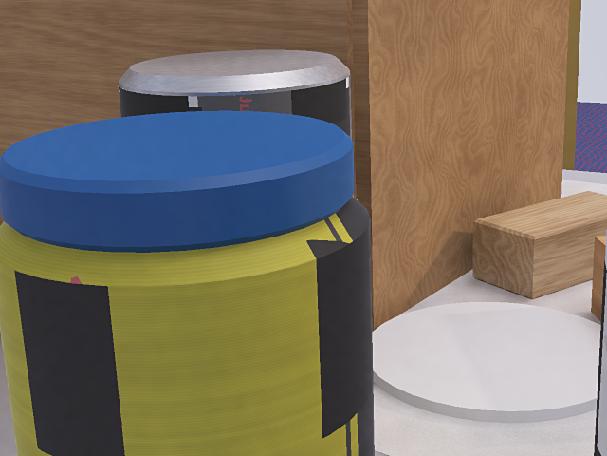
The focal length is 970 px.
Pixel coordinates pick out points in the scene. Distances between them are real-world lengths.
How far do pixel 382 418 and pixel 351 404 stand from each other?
9.0 cm

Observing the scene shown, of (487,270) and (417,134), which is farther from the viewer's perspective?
(487,270)

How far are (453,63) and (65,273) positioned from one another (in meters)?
0.243

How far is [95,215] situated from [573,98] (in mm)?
2963

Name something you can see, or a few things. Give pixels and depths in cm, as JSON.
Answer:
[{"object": "coaster", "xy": [489, 361], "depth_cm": 33.6}, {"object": "block", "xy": [540, 245], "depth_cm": 39.5}]

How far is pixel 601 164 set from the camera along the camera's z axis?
3.587 meters

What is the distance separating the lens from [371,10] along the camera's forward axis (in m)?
0.343

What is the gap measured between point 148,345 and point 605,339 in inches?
3.60

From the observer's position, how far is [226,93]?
0.276m

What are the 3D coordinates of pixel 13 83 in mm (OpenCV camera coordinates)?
(-139, -69, 463)

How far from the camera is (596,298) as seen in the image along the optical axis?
0.380 meters

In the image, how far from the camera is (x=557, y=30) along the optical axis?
1.579 feet

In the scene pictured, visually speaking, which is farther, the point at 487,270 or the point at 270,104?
the point at 487,270

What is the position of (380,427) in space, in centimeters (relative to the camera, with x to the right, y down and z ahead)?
(2.4, 6.2, 30.2)

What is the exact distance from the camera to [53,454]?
211mm

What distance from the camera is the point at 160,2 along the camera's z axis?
394 mm

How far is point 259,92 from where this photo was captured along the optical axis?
0.277 meters

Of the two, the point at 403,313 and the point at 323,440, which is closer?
the point at 323,440
